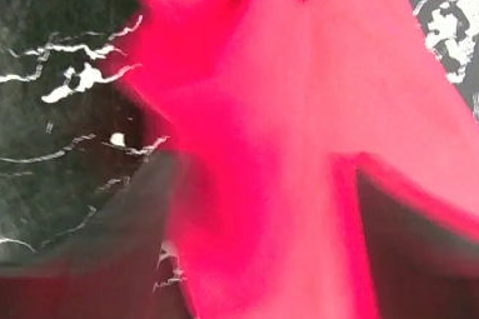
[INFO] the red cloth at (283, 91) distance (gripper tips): 95 mm.
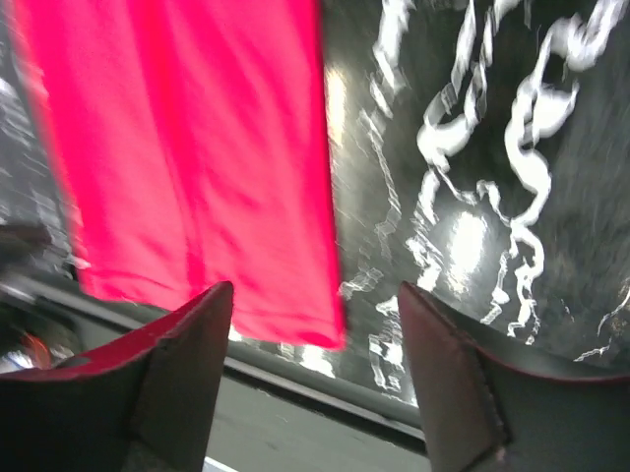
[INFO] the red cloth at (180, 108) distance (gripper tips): 164 mm.
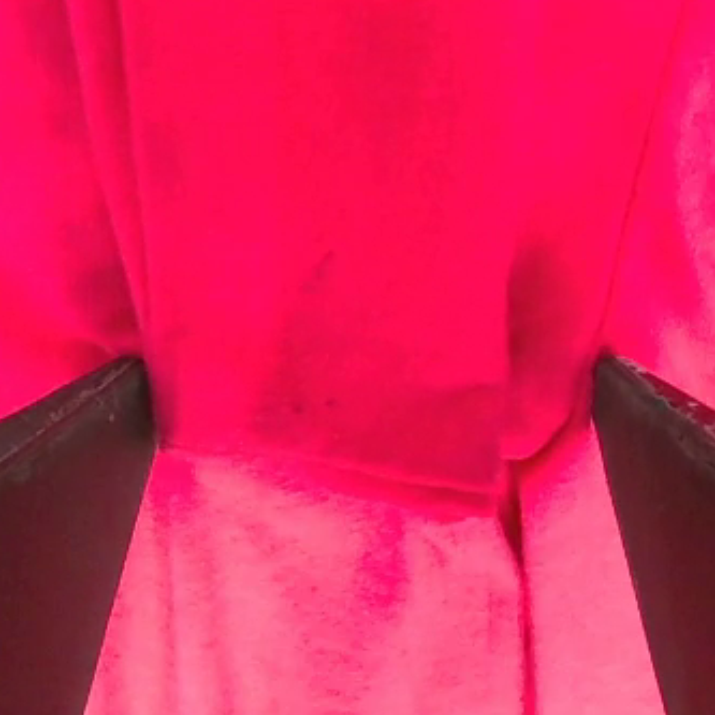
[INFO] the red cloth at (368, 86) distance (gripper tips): 53 mm.
